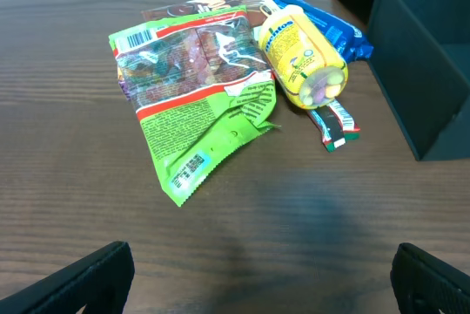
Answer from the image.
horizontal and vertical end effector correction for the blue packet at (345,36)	9.4cm right, 5.6cm up
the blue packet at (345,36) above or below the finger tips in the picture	above
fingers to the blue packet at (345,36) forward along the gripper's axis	26.3cm
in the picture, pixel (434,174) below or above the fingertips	above
